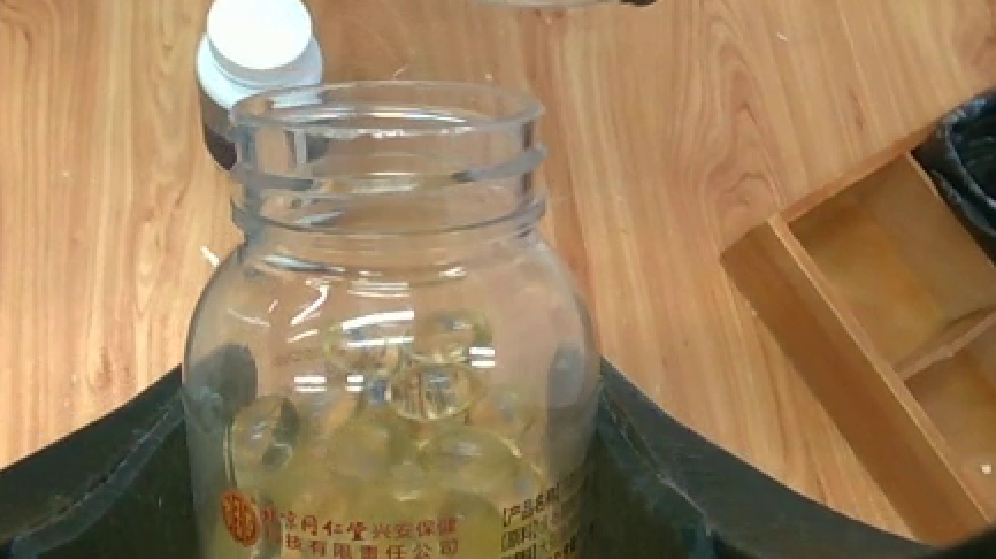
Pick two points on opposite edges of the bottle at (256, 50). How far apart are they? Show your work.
Physical span ≈ 5.8 cm
Edges: (200, 104), (304, 6)
Apparent span = sqrt((304 - 200)^2 + (104 - 6)^2) = 143 px
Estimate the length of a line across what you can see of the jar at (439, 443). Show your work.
Physical span ≈ 4.5 cm
Edges: (189, 443), (587, 443)
Apparent span = 587 - 189 = 398 px
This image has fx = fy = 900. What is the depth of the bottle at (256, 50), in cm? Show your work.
Distance from the camera = focal length * physical span / apparent span = 900 * 5.8 / 143 = 36.5 cm
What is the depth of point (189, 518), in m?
0.11
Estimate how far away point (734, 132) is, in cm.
46.6
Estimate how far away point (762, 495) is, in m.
0.08
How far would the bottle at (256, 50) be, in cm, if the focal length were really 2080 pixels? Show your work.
Distance from the camera = focal length * physical span / apparent span = 2080 * 5.8 / 143 = 84.4 cm
